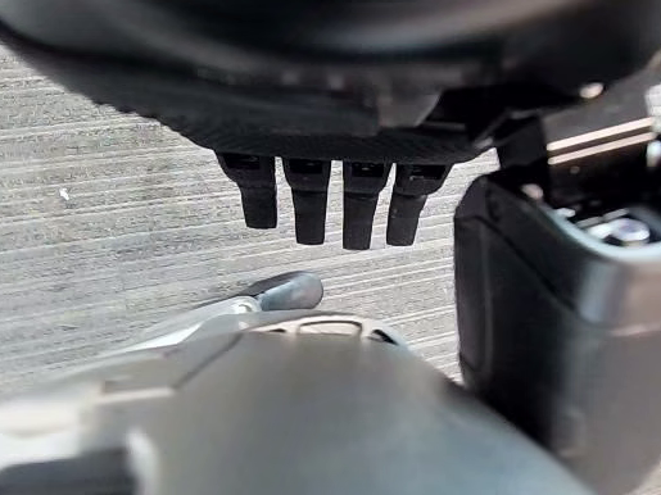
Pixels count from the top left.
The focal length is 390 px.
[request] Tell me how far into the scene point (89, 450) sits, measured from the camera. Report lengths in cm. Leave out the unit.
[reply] 8.4
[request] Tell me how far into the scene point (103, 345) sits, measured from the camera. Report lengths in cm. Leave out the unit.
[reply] 59.0
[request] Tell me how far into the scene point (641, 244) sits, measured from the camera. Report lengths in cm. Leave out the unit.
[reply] 4.6
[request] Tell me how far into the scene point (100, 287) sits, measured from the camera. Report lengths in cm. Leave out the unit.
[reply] 59.0
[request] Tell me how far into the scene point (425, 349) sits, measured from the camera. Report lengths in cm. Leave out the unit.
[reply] 62.9
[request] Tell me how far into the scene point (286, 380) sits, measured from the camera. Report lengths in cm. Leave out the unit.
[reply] 9.2
